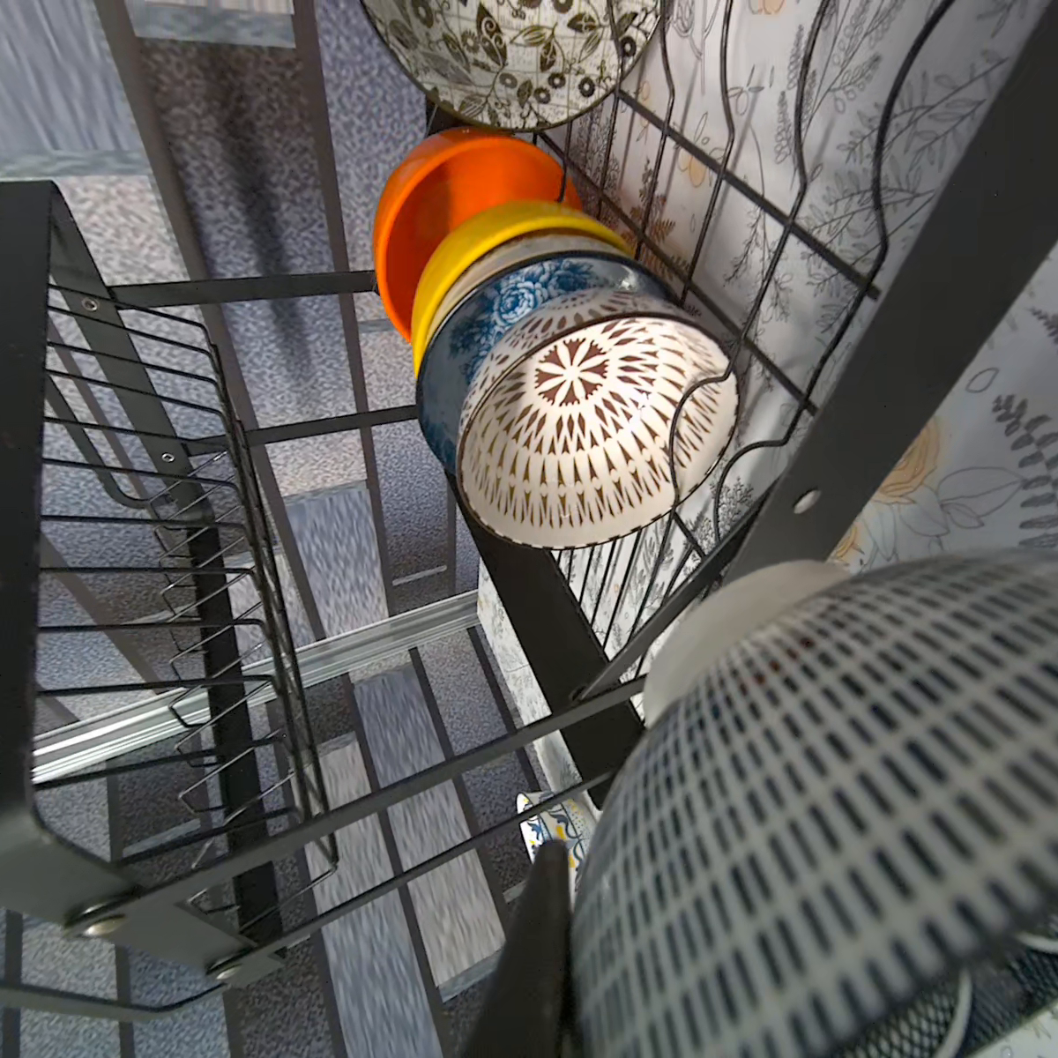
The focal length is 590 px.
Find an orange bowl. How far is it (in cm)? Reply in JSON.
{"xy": [467, 170], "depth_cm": 27.1}
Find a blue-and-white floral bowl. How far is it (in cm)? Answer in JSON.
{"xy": [584, 266], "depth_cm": 21.3}
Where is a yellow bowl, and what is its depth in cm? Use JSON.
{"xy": [496, 226], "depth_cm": 23.0}
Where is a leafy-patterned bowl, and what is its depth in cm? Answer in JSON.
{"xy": [514, 63], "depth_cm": 24.4}
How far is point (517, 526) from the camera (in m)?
0.264
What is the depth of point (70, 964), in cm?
58.2
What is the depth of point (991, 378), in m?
0.165
